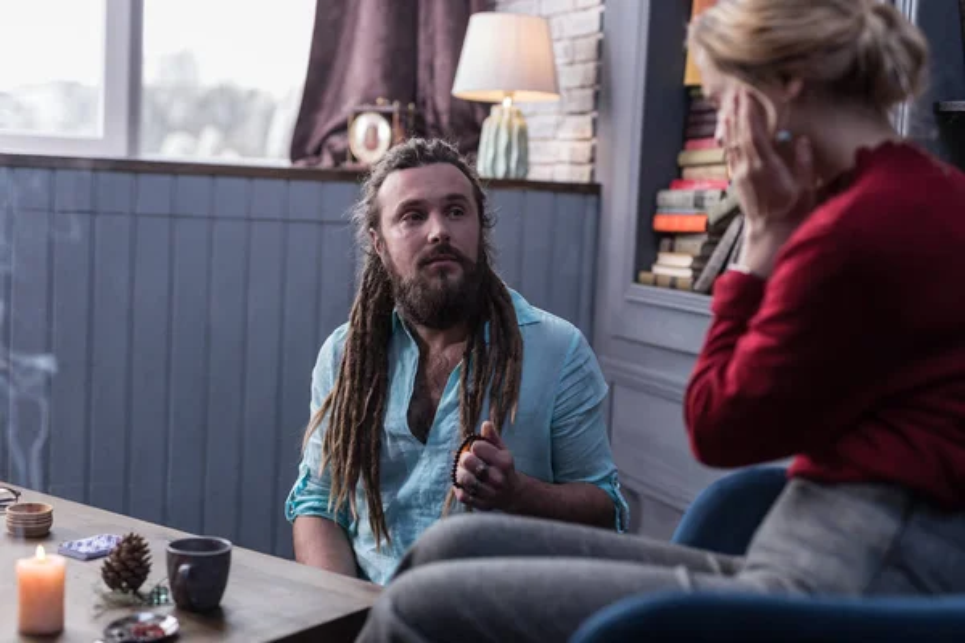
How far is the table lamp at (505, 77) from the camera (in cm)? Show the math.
Edge pixels: (505, 12), (505, 178)
Actual span ≈ 39.1 cm
Span in the image = 178 − 12 = 166 px
Focal length ≈ 2040 px
Depth = focal length × actual span / span in the image = 2040 × 39.1 / 166 = 480.5 cm
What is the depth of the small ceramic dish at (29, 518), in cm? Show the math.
Edge pixels: (5, 520), (53, 520)
Actual span ≈ 6.4 cm
Span in the image = 53 − 5 = 48 px
Depth = focal length × actual span / span in the image = 2040 × 6.4 / 48 = 272.0 cm
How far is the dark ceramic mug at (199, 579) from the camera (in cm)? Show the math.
Edge pixels: (199, 535), (199, 613)
Actual span ≈ 9.1 cm
Span in the image = 613 − 535 = 78 px
Depth = focal length × actual span / span in the image = 2040 × 9.1 / 78 = 238.0 cm
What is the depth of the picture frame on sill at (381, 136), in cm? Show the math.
Edge pixels: (377, 98), (377, 161)
Actual span ≈ 15.5 cm
Span in the image = 161 − 98 = 63 px
Depth = focal length × actual span / span in the image = 2040 × 15.5 / 63 = 501.9 cm
